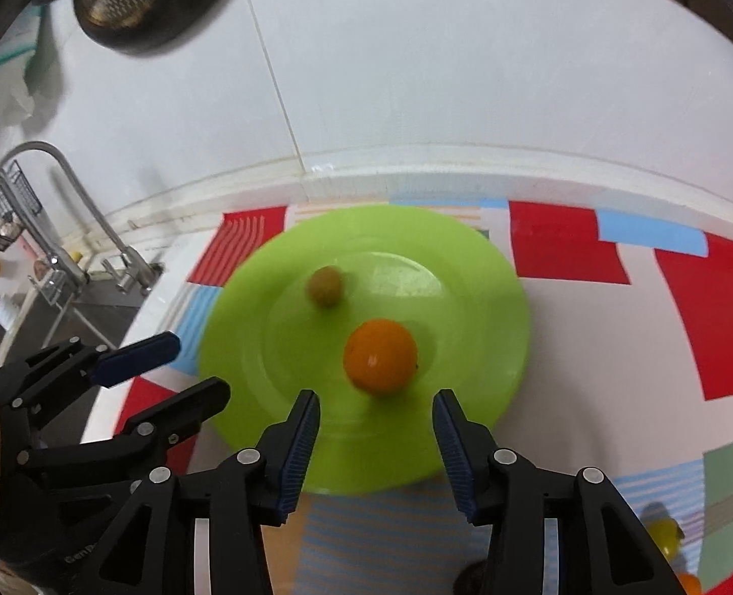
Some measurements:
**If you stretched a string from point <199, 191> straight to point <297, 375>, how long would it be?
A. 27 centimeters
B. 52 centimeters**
A

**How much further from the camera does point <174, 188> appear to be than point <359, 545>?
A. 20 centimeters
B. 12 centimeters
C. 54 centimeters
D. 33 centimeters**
A

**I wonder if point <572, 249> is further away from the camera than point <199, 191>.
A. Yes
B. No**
B

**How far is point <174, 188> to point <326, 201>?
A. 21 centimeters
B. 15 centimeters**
A

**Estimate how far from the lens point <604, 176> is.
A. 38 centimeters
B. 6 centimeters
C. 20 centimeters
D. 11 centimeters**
C

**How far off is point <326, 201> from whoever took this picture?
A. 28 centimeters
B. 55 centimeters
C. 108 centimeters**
A

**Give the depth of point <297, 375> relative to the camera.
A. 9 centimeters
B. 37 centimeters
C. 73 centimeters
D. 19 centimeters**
D

